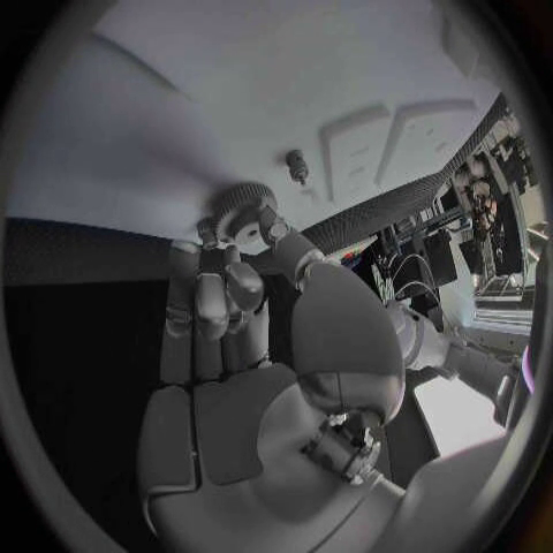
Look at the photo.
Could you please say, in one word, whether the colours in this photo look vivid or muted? Muted
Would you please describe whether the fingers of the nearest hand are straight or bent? Bent at the joints
Give the depth of the spot at (243, 204) relative to the camera. Roughly 11.1 cm.
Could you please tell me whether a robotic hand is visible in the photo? Yes, a robotic hand is visible in the photo.
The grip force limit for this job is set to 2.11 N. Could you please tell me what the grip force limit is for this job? The grip force limit for this job is 2.11 N.
How far from the spot at pixel (365, 218) is the spot at (243, 204)? Roughly 32.5 cm.
